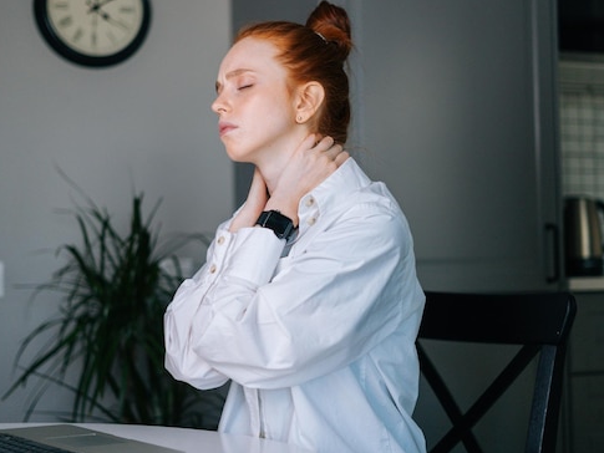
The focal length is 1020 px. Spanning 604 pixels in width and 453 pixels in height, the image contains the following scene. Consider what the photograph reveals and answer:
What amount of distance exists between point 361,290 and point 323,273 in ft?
0.23

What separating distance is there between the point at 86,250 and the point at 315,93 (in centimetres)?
159

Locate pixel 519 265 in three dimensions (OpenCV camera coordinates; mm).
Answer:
(688, 124, 3211)

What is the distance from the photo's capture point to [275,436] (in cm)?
156

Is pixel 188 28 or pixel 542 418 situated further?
pixel 188 28

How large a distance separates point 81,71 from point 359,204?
6.23ft

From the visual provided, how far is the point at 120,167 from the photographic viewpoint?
129 inches

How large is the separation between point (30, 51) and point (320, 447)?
2.09 metres

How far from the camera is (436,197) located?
3091 mm

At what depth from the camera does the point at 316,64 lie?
1772 millimetres

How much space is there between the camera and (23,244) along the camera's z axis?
10.4 ft

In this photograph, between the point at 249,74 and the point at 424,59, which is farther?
the point at 424,59

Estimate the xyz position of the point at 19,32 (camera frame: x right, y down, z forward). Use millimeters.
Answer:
(-887, -608, 3180)

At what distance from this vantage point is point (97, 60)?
128 inches

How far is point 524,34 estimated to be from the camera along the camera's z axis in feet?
10.7

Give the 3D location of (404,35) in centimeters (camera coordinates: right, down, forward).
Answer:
(31, -58, 306)

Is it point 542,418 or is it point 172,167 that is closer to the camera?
point 542,418

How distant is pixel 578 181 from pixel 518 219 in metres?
0.92

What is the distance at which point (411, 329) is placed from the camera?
165 cm

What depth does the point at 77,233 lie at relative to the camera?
3.22 meters

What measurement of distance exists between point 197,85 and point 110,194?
1.57 feet
